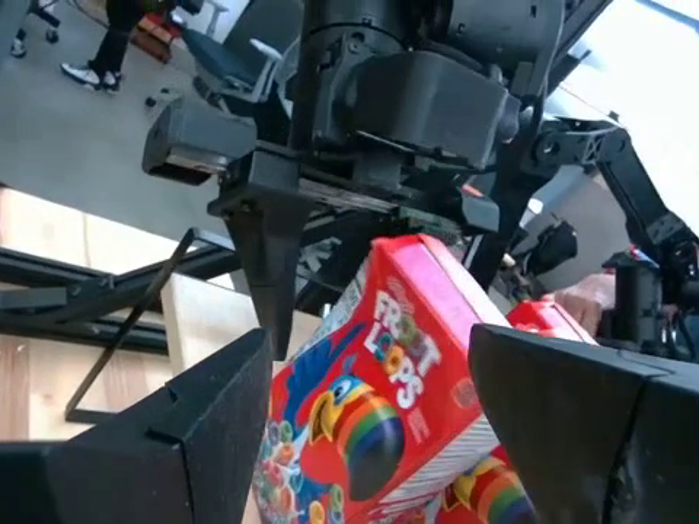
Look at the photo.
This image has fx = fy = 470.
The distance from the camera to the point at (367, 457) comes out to 175 mm.
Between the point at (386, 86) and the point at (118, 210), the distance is 2093 mm.
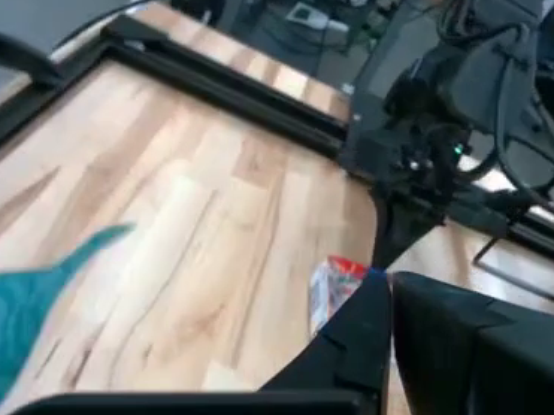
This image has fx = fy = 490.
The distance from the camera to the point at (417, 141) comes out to 417 mm.
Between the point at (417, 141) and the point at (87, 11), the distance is 2299 mm.
